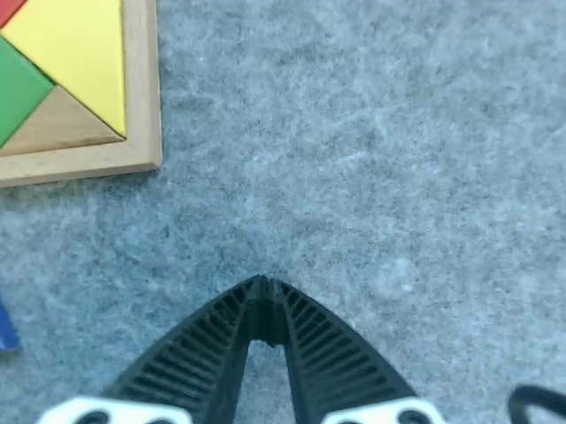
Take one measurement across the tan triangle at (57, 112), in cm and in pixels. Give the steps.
True size ≈ 2.4 cm
Endpoints: (54, 87), (62, 148)
Size in pixels = √((62 − 54)² + (148 − 87)²) = 62 px
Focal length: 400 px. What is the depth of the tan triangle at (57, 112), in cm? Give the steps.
Distance from the camera = focal length × true size / size in pixels = 400 × 2.4 / 62 = 15.5 cm
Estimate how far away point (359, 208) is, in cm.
13.8
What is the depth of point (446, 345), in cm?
12.9
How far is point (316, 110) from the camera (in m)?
0.145
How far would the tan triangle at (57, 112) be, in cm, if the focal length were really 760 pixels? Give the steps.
Distance from the camera = focal length × true size / size in pixels = 760 × 2.4 / 62 = 29.4 cm
